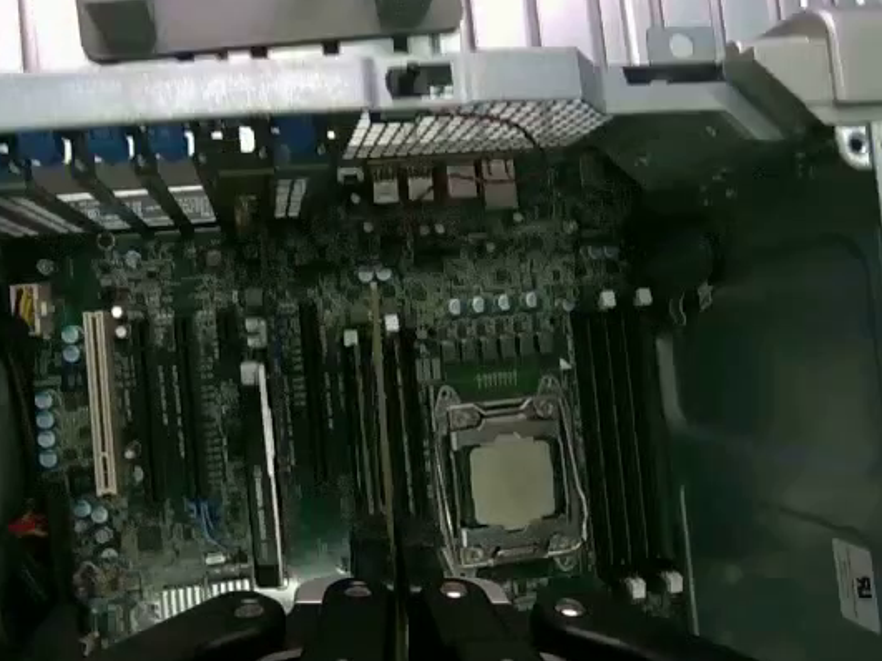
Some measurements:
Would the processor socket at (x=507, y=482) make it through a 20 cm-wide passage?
Yes
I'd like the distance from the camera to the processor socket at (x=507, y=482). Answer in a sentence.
The processor socket at (x=507, y=482) lies at roughly 33.3 cm from the camera.
